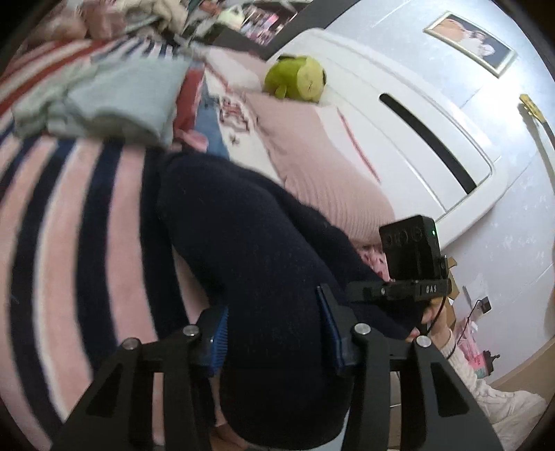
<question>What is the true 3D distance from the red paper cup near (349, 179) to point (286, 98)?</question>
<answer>no red paper cup in view</answer>
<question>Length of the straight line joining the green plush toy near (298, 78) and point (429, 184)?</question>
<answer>approximately 59.2 centimetres</answer>
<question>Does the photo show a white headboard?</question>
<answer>yep</answer>
